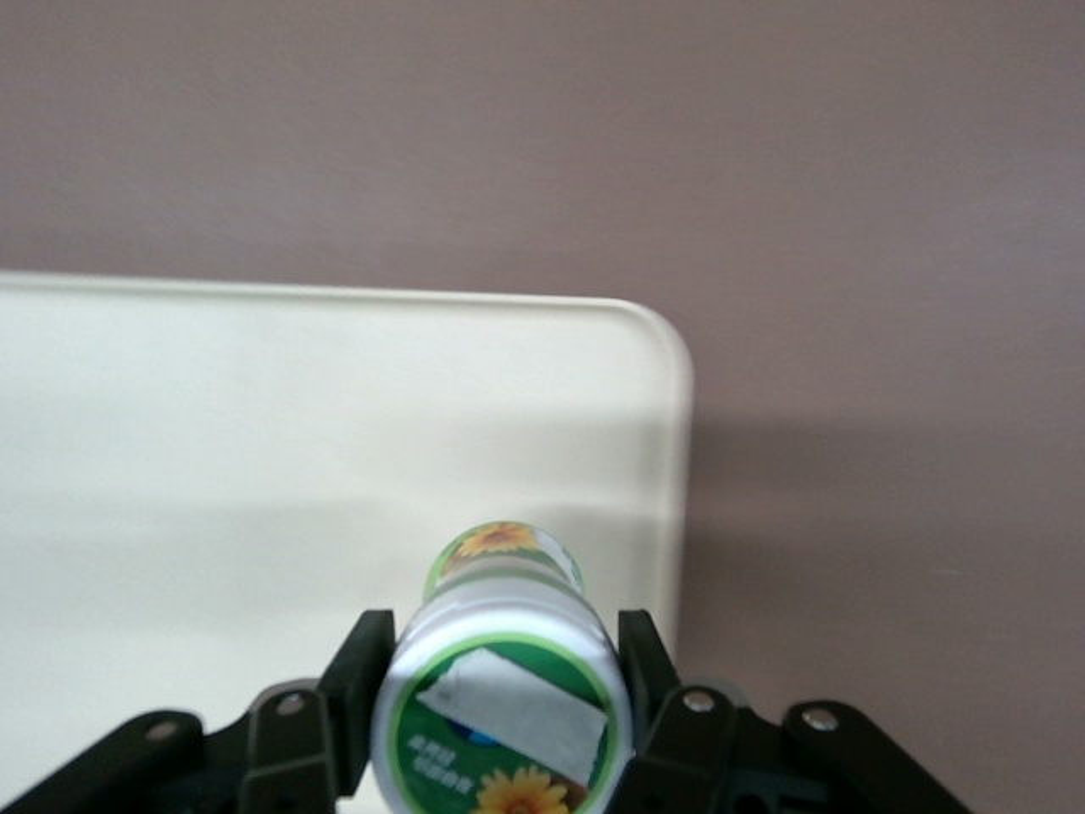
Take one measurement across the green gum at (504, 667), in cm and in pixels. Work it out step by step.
Physical size ≈ 4.6 cm
Edges: (389, 667), (617, 667)
Size in pixels = 617 - 389 = 228 px
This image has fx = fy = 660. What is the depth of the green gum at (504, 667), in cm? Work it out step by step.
Depth = focal length * physical size / size in pixels = 660 * 4.6 / 228 = 13.3 cm
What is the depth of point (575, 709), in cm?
13.1
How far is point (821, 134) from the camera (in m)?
0.282
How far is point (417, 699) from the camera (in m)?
0.130
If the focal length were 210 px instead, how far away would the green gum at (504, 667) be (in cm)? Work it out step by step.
Depth = focal length * physical size / size in pixels = 210 * 4.6 / 228 = 4.2 cm
